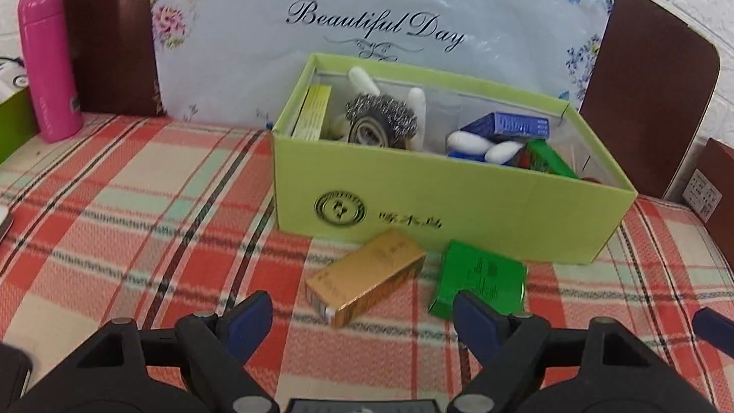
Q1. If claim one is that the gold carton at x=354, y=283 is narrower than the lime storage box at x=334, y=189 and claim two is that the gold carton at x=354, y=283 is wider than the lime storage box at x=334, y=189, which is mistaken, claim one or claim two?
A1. Claim two

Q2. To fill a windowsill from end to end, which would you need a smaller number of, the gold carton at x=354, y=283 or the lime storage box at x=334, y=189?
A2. The lime storage box

